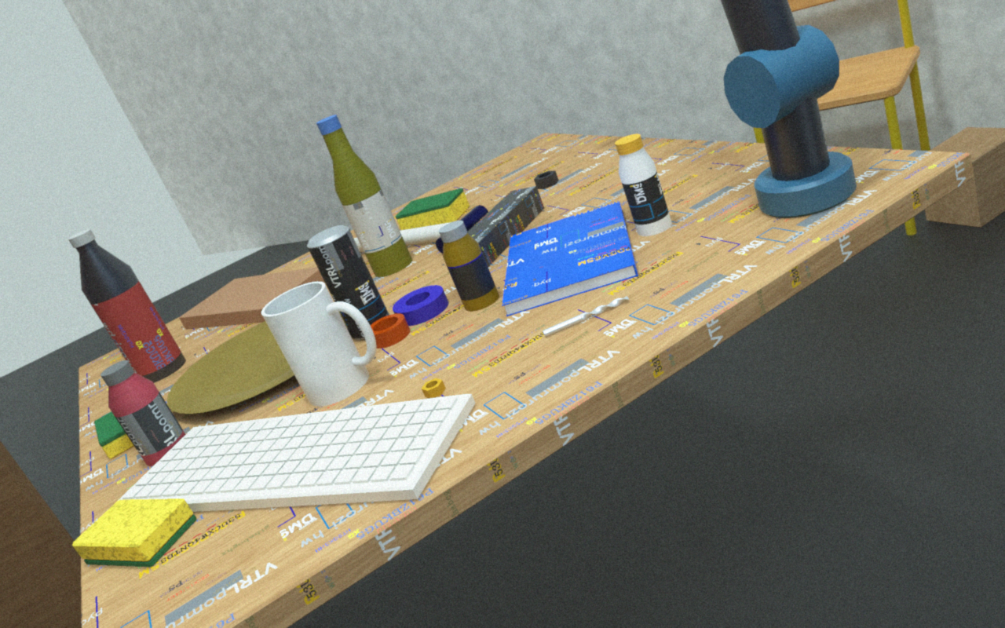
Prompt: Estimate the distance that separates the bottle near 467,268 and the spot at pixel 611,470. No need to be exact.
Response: approx. 117 cm

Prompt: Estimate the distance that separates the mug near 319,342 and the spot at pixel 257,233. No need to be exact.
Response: approx. 475 cm

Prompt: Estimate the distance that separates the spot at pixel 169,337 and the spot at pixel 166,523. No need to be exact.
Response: approx. 48 cm

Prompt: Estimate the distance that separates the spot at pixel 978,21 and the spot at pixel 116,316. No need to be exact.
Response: approx. 279 cm

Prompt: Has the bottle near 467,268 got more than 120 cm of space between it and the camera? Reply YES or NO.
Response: NO

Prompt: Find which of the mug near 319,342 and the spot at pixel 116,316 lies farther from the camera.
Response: the spot at pixel 116,316

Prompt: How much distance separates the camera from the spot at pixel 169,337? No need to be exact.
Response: approx. 115 cm

